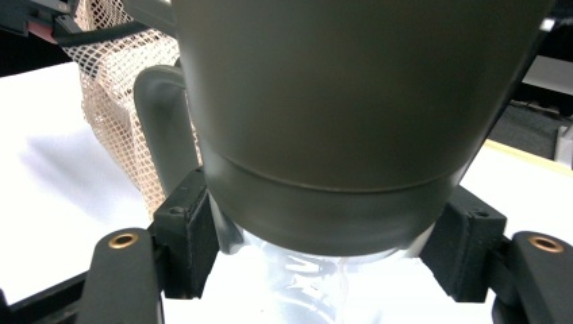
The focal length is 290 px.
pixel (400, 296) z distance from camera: 23.3 cm.
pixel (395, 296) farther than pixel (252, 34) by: 19.3 cm.
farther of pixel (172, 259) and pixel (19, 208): Pixel (19, 208).
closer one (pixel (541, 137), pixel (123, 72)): Pixel (123, 72).
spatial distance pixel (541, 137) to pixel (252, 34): 232.6 cm.
